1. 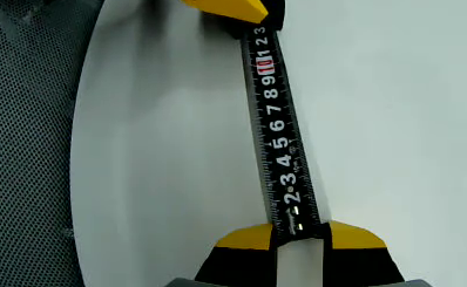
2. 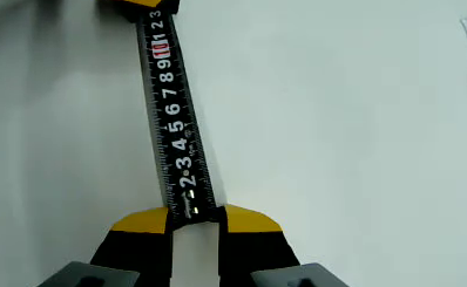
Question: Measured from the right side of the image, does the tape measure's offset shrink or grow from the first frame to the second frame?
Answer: grow

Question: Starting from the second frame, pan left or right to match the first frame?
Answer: left

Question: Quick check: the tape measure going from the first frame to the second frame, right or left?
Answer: left

